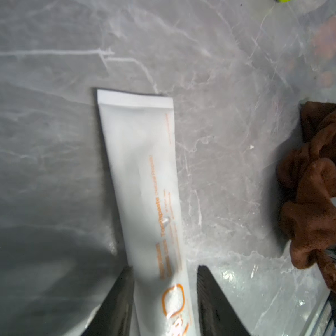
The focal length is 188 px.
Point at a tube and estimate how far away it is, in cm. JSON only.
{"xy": [141, 174], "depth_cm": 11.5}
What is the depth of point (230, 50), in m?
0.17
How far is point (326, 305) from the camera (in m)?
0.28
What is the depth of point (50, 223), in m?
0.09
